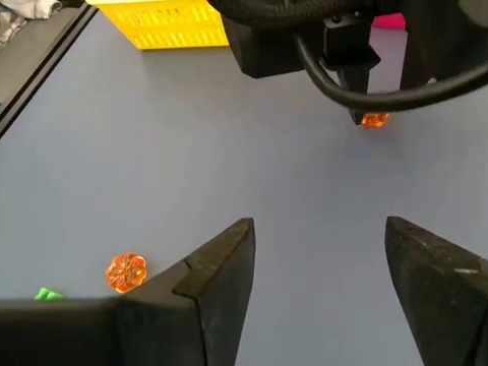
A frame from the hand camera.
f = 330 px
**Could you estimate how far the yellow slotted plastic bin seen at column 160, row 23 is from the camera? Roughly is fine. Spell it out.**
twenty-seven centimetres

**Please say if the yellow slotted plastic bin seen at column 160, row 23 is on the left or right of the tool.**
left

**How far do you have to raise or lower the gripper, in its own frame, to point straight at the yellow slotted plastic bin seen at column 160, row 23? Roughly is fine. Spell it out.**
up eight centimetres

